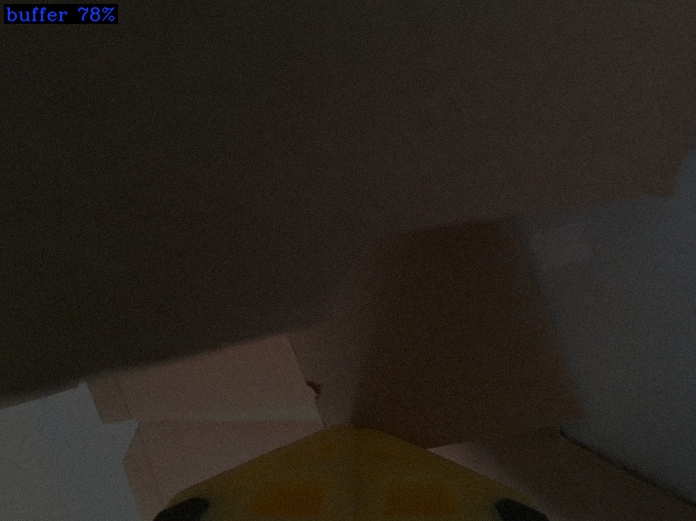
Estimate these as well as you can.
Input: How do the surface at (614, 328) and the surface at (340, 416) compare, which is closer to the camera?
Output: the surface at (614, 328)
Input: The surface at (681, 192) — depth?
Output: around 60 mm
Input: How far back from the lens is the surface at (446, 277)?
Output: around 85 mm
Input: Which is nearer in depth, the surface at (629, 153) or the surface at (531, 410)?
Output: the surface at (629, 153)
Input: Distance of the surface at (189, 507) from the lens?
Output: around 60 mm
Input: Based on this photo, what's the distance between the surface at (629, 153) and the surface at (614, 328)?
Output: around 26 mm
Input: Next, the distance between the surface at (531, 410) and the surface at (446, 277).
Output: around 28 mm
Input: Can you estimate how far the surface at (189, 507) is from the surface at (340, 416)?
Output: around 50 mm
